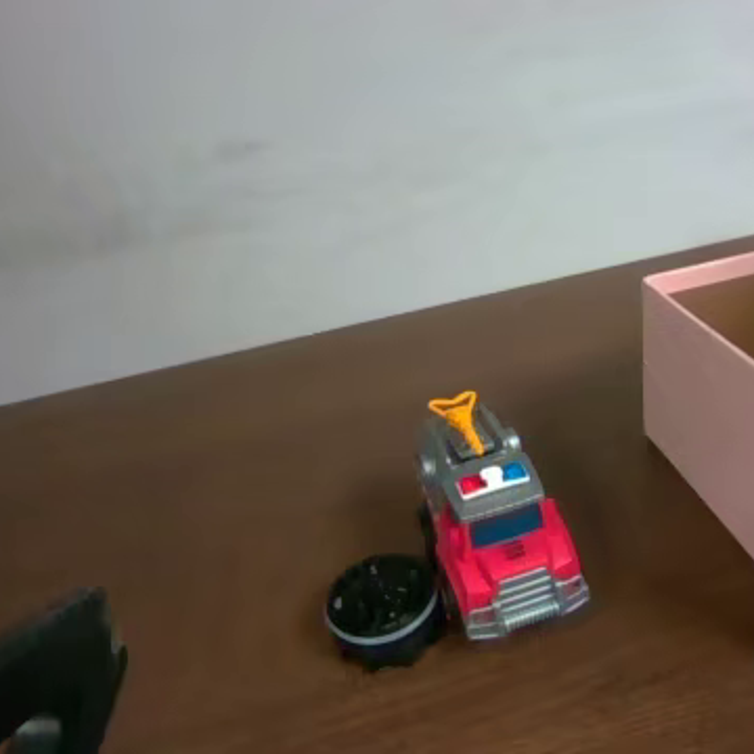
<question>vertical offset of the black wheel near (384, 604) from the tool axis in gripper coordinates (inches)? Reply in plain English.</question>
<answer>In the gripper's frame, the vertical correction needed to align with the black wheel near (384, 604) is 6.0 in down.</answer>
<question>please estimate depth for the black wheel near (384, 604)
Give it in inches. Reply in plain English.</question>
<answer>The estimated depth of the black wheel near (384, 604) from the camera is 12.0 in.</answer>
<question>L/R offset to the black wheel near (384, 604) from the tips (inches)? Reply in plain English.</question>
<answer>The horizontal offset in the image from the tool tip to the black wheel near (384, 604) is 1.1 in to the left.</answer>
